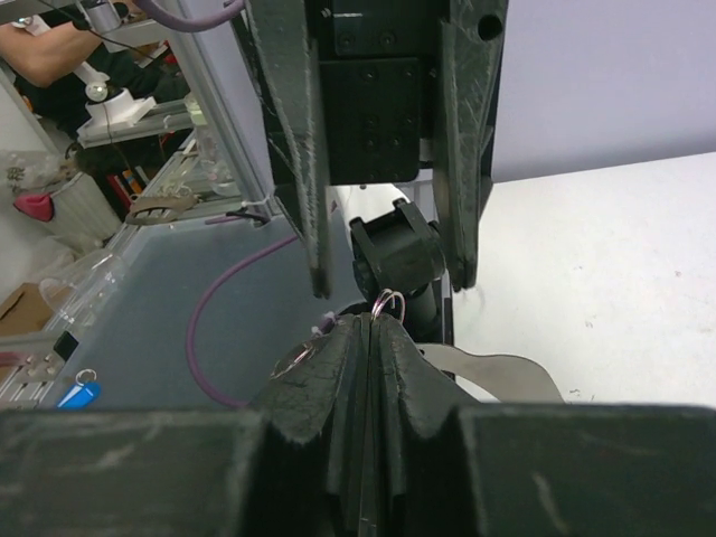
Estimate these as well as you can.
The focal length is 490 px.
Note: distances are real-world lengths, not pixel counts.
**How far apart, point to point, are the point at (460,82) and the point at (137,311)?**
~65.7 cm

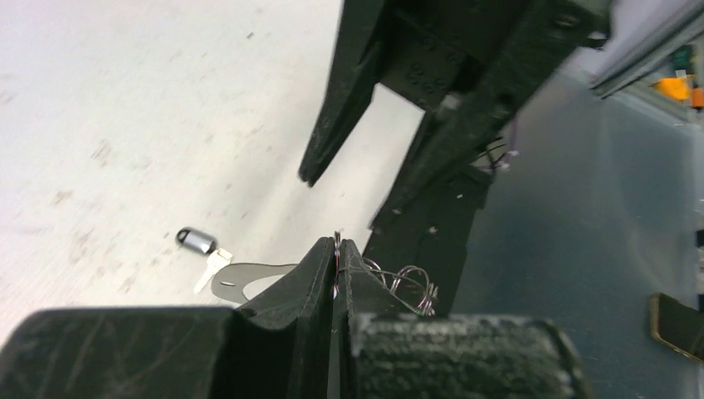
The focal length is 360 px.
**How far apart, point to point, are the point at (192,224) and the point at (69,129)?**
~20.1 cm

